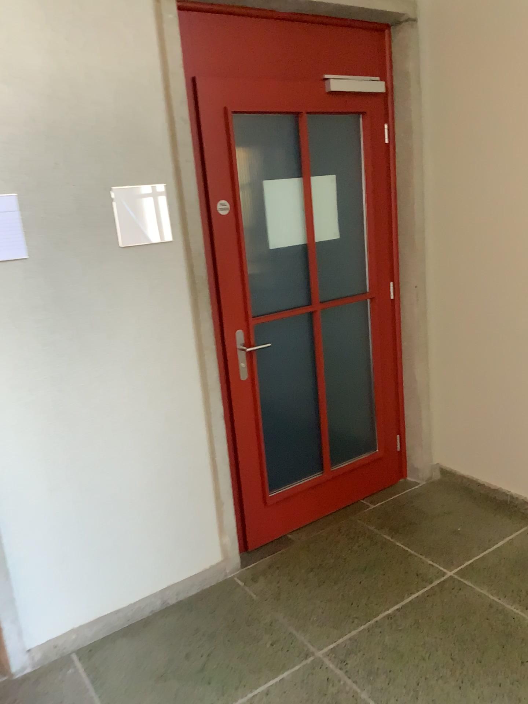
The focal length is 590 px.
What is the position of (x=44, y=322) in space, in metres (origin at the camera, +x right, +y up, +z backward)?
(-0.77, 0.08, -2.06)

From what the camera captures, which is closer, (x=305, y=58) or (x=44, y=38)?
(x=44, y=38)

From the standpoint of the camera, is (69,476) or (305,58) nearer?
(69,476)

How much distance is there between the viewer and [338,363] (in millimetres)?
3002

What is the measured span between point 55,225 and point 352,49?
5.44 ft

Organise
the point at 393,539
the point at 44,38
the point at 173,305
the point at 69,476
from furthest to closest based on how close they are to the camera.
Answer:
the point at 393,539 → the point at 173,305 → the point at 69,476 → the point at 44,38

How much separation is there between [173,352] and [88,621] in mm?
1112

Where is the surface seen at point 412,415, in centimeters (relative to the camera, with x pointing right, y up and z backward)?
(84, -40, -331)

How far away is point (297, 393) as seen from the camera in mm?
2863

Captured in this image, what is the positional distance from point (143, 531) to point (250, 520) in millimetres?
562

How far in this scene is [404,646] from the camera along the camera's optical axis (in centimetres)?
212

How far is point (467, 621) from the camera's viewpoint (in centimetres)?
221

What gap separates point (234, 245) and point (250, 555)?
1438 millimetres

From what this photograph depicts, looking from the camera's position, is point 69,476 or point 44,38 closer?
point 44,38

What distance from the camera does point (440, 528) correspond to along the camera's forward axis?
2.83m

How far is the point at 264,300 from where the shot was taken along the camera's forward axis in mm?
2686

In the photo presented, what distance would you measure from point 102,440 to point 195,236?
0.87m

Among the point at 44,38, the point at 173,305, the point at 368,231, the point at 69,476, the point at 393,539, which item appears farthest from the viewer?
the point at 368,231

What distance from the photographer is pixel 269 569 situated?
266 centimetres

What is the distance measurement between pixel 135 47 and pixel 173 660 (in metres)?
2.23

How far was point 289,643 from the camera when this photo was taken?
219 centimetres

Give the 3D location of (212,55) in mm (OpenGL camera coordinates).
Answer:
(-205, 1161, -2357)

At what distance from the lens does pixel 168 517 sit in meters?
2.46
